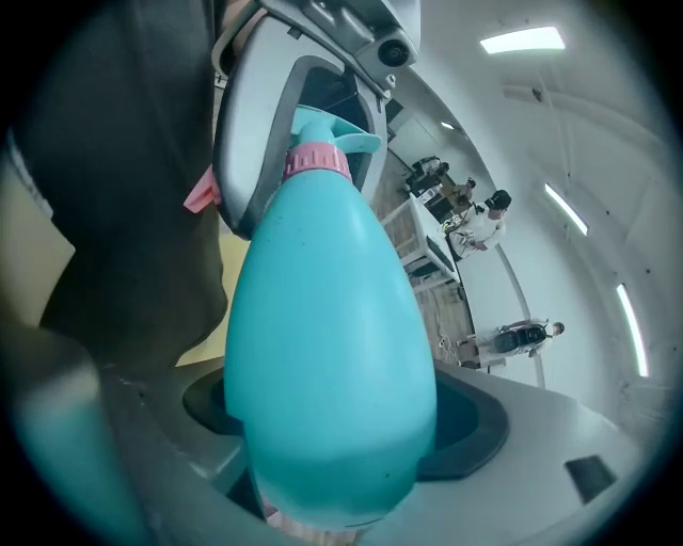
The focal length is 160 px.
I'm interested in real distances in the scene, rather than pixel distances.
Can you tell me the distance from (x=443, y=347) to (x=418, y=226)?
2.27 m

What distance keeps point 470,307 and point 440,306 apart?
6.546ft

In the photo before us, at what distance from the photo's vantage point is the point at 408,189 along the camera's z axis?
179.08 inches

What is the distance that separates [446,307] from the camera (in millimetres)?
3136

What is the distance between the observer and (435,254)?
1304mm

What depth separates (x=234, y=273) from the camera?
41.1 centimetres

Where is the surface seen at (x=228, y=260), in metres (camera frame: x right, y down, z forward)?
(-0.317, -0.031, 0.413)

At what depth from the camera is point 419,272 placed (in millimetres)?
2459

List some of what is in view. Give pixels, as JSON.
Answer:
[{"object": "pink collar", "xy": [317, 161]}, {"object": "teal spray bottle", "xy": [326, 321]}]

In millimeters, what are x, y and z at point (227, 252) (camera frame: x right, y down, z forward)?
(-327, -57, 420)

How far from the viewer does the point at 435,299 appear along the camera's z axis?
296.1 centimetres

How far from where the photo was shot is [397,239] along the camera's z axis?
292.8cm

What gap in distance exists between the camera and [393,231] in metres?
2.97
